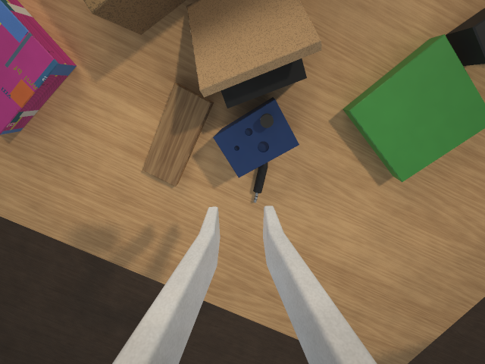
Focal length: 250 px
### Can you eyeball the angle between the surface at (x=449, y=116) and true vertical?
90 degrees

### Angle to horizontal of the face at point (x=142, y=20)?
90 degrees

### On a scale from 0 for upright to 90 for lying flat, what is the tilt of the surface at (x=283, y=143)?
90 degrees

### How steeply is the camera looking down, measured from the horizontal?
69 degrees

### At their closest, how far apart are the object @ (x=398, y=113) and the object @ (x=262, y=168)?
4 in

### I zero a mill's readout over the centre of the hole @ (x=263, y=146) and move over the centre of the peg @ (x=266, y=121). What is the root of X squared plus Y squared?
1 in

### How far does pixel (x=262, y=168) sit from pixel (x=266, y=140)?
2 in

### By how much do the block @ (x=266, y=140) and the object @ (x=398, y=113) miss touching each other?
2 in

